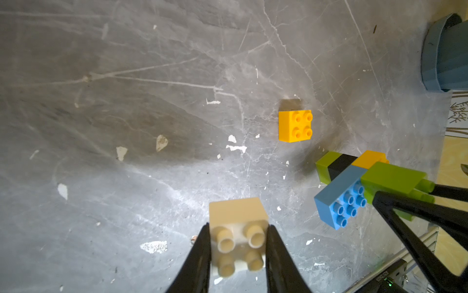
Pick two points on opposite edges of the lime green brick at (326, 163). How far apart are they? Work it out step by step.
Actual size ~ 4.1 cm
Edge pixels: (320, 180), (331, 151)
Size in the image = sqrt((331 - 320)**2 + (180 - 151)**2) = 31 px
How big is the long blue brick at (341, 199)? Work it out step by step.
Actual size ~ 5.7 cm
Edge pixels: (321, 219), (360, 181)
Size in the image = sqrt((360 - 321)**2 + (219 - 181)**2) = 54 px
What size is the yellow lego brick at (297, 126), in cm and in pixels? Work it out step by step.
Actual size ~ 3.5 cm
Edge pixels: (278, 126), (310, 126)
Size in the image = 310 - 278 = 32 px
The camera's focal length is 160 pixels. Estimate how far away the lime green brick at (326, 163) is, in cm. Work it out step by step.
Distance from the camera = focal length * actual size / size in the image = 160 * 4.1 / 31 = 21.2 cm
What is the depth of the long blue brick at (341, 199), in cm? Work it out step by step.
Distance from the camera = focal length * actual size / size in the image = 160 * 5.7 / 54 = 16.9 cm
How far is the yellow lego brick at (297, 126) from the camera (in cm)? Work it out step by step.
Distance from the camera = focal length * actual size / size in the image = 160 * 3.5 / 32 = 17.5 cm
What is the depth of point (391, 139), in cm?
30.2
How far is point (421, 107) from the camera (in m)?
0.338
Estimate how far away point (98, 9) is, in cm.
11.2
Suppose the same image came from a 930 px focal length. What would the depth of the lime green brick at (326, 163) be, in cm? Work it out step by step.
Distance from the camera = focal length * actual size / size in the image = 930 * 4.1 / 31 = 123.0 cm
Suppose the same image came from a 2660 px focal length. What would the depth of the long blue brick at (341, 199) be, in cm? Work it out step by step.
Distance from the camera = focal length * actual size / size in the image = 2660 * 5.7 / 54 = 280.8 cm
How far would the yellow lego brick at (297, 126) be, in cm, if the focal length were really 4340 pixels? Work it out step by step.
Distance from the camera = focal length * actual size / size in the image = 4340 * 3.5 / 32 = 474.7 cm
